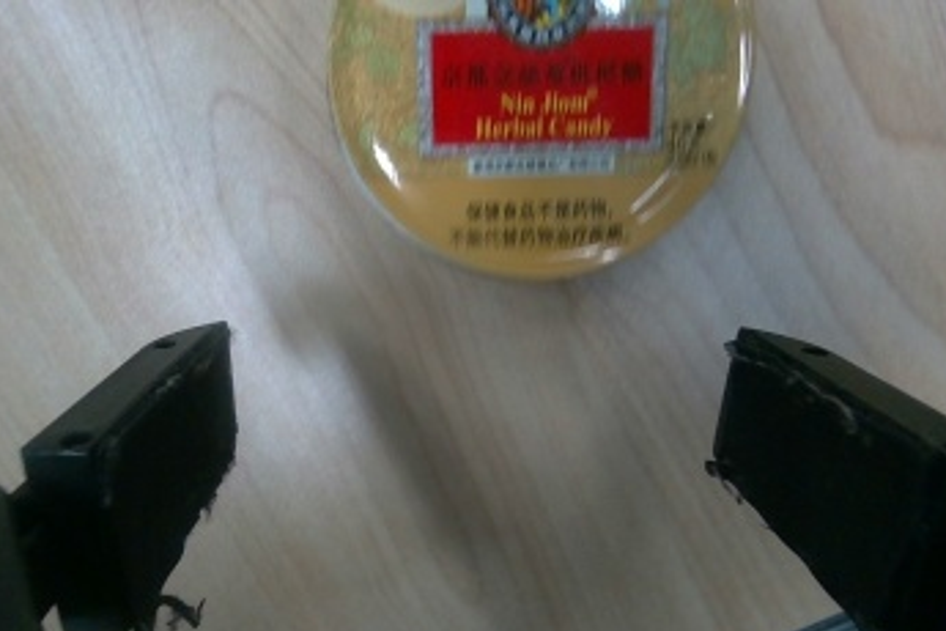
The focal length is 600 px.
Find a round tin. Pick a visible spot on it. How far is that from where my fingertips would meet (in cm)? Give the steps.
Where the fingertips would meet: pixel (463, 363), depth ≈ 11.2 cm
Round tin: pixel (538, 116), depth ≈ 9.9 cm
Ahead = object depth - fingertip depth = 9.9 - 11.2 = -1.3 cm
Right of the fingertips ≈ 1.2 cm
Down from the fingertips ≈ -4.2 cm
Total distance = √(ahead² + right² + down²) = √((-1.3)² + 1.2² + (-4.2)²) = 4.6 cm
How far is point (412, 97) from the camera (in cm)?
9.8
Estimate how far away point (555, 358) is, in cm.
13.1
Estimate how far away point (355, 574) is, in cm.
14.1
